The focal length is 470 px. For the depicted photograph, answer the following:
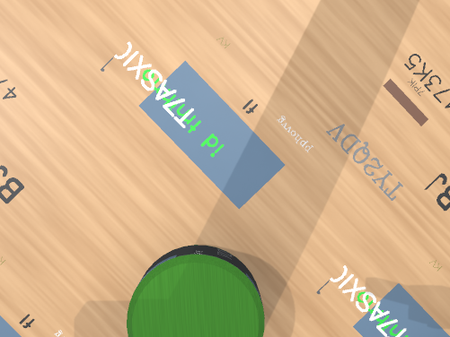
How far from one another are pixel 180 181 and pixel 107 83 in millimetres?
81

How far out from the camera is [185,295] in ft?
0.932

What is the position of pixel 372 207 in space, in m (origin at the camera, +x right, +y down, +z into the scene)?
(0.100, 0.027, 0.317)

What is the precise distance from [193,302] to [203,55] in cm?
16.0

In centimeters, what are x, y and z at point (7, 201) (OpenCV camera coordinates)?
(-14.6, 2.2, 31.5)

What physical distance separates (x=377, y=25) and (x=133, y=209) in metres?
0.206

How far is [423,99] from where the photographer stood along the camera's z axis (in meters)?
0.313

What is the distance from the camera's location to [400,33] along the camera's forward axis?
31.0 centimetres

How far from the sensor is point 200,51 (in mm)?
310

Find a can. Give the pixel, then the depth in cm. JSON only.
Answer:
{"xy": [196, 313], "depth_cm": 28.5}

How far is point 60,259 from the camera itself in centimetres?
31.8

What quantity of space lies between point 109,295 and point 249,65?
182 mm

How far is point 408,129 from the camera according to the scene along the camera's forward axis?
1.030 feet

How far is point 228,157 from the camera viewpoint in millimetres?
314

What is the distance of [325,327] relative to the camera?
0.321 m
